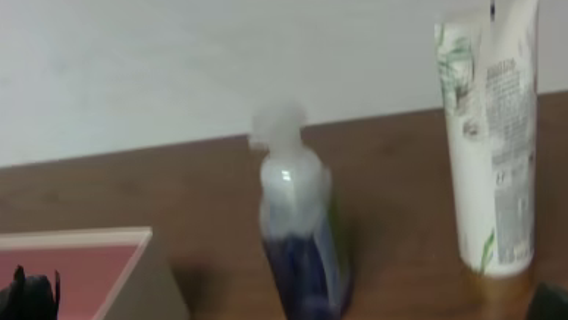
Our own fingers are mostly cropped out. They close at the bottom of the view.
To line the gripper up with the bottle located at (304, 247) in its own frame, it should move 1 centimetre right and 12 centimetres down.
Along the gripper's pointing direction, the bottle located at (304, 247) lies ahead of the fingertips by 18 centimetres.
